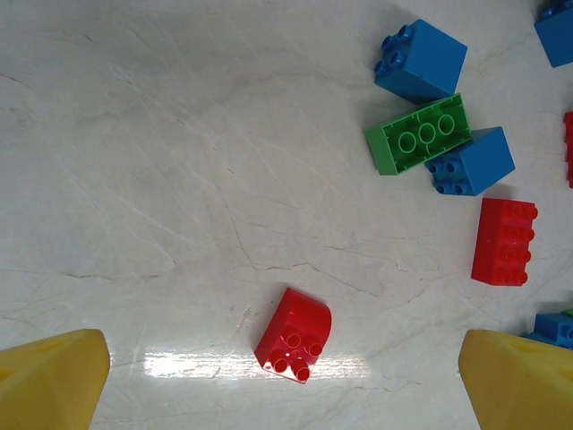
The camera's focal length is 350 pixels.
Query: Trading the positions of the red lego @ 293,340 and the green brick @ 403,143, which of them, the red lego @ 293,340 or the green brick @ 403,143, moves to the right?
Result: The red lego.
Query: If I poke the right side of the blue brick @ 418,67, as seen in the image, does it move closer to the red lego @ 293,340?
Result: Yes.
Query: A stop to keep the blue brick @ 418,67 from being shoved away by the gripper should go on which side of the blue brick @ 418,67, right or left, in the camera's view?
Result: Right.
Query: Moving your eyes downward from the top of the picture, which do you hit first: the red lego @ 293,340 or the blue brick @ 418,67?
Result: The blue brick.
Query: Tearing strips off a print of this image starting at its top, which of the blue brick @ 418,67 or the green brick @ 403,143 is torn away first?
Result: The blue brick.
